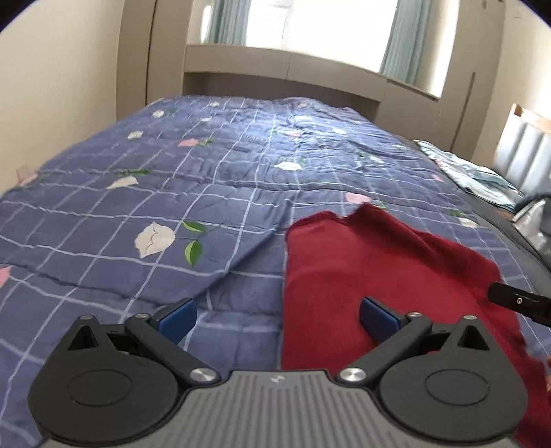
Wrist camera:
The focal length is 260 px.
The blue checked bedspread located at 172,193 sits 31.4cm from the camera.
The distance from the camera to pixel 324,247 is 19.5cm.
From the lens, pixel 260,32 is about 160.0cm away.
Between pixel 468,304 and pixel 322,350, the greater distance from the camera belongs to pixel 468,304.
Measured from the camera, pixel 475,101 is 135.2cm away.
As far as I can tell, pixel 156,337 is 7.6cm from the camera.
